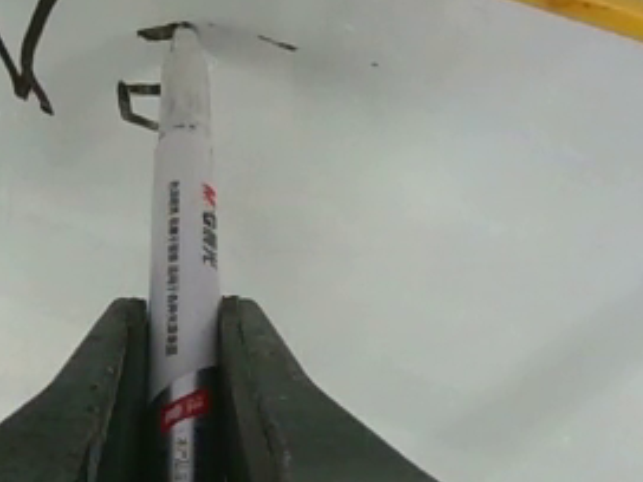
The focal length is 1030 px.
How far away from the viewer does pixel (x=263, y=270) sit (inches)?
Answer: roughly 9 in
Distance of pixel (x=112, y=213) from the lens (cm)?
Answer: roughly 22 cm
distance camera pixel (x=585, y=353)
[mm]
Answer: roughly 238 mm
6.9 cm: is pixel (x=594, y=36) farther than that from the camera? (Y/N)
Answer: Y
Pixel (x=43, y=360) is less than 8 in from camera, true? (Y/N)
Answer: N
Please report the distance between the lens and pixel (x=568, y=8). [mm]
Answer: roughly 168 mm
